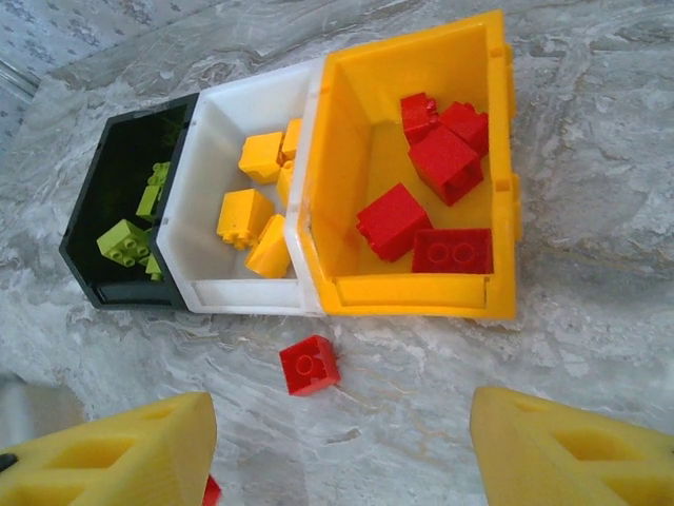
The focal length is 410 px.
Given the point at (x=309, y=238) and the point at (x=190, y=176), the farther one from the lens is the point at (x=190, y=176).
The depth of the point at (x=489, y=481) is 0.085 m.
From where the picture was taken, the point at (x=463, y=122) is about 0.281 m away.
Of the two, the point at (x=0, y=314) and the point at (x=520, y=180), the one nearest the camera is the point at (x=520, y=180).
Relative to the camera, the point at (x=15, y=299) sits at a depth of 0.498 m.
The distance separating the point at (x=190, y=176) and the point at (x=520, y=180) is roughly 0.246 m.
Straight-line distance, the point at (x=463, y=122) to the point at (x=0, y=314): 0.571 m.
